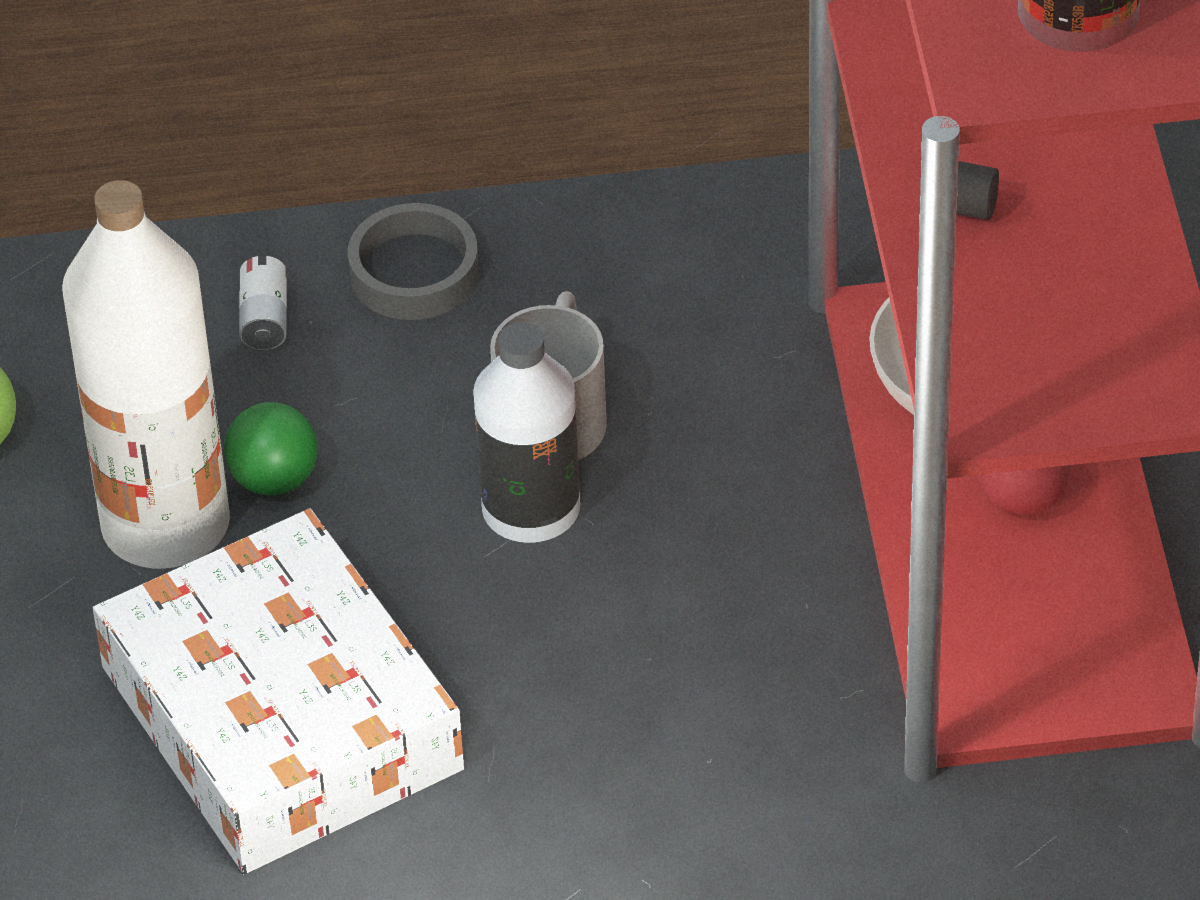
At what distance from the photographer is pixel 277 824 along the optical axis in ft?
10.16

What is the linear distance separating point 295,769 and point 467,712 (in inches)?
6.09

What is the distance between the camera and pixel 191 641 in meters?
3.16

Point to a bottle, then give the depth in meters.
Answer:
(527, 439), 3.215 meters

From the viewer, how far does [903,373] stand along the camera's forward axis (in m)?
3.35

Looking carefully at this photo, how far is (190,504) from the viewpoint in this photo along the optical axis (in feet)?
10.66

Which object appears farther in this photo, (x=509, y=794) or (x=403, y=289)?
(x=403, y=289)

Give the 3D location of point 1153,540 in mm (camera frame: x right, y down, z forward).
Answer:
(370, 60, 3260)

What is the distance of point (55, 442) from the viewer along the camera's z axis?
3.37 m

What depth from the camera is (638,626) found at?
3.24m

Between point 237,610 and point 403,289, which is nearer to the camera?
point 237,610

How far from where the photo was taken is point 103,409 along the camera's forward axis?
3178mm

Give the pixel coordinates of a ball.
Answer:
(270, 448)

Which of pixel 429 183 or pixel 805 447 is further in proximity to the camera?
pixel 429 183

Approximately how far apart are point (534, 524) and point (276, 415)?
19.0 cm

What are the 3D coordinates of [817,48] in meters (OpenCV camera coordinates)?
(0.144, -0.267, 3.238)

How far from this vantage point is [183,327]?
123.40 inches

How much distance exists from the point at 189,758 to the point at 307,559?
169mm

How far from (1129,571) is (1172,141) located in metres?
0.42
